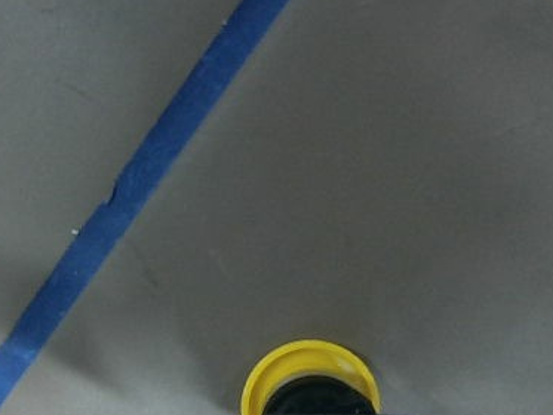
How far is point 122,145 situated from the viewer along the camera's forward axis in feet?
0.605

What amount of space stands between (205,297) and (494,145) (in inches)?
3.53

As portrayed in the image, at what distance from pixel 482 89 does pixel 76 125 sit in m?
0.110

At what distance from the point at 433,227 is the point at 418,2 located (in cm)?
6.1

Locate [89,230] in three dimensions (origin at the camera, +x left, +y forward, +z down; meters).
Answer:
(0.051, 0.187, 0.006)

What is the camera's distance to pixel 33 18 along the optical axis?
0.586 feet

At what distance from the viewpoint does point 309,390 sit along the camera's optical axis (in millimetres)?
173

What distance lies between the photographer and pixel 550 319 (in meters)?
0.199

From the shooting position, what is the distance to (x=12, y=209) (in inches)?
7.27

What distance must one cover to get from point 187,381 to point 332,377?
0.142 ft

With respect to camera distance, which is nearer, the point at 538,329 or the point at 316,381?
the point at 316,381

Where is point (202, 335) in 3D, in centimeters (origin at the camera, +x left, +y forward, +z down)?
(2.1, 19.3, 3.6)

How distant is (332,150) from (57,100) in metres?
0.075

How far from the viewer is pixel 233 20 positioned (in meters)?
0.182

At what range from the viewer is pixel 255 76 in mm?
184

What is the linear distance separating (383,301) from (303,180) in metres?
0.041

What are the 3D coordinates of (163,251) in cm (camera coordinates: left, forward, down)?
(3.1, 18.9, 1.2)

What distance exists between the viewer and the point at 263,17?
7.18 inches

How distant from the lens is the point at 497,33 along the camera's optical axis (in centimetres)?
18.7
